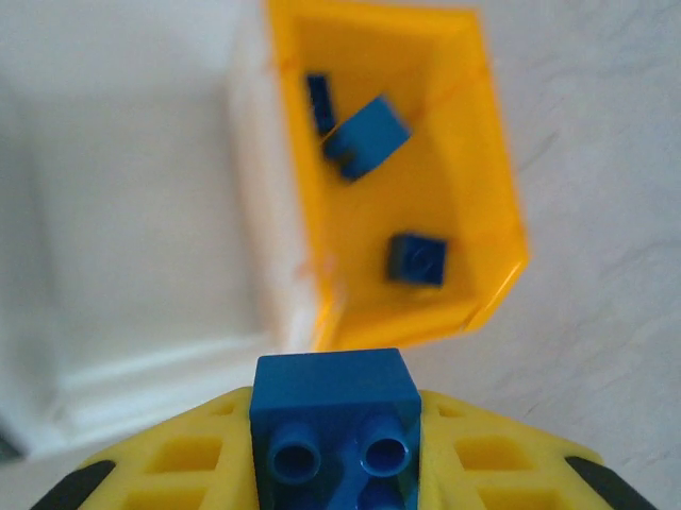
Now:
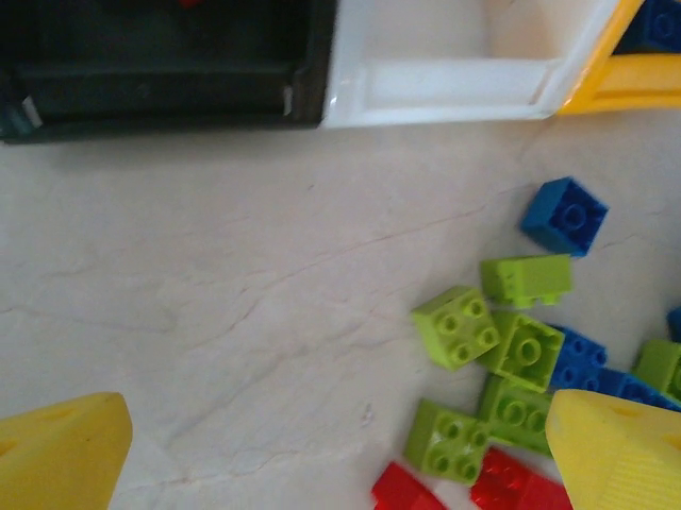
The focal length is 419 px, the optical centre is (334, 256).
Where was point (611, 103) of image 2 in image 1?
hidden
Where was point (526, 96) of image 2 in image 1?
hidden
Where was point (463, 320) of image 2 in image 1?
out of view
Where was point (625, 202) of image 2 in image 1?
hidden
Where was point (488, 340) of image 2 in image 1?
out of view
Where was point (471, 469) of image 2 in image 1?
out of view
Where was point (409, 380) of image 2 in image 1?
out of view
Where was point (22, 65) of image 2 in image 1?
out of view
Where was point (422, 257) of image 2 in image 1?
out of view
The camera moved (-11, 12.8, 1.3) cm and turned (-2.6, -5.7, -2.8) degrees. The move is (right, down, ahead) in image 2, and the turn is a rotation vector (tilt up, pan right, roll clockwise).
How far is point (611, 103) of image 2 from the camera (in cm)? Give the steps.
Match in image 1: hidden, so can't triangulate
Depth ≈ 21.5 cm
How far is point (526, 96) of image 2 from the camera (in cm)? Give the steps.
Match in image 1: hidden, so can't triangulate
Depth ≈ 19.7 cm
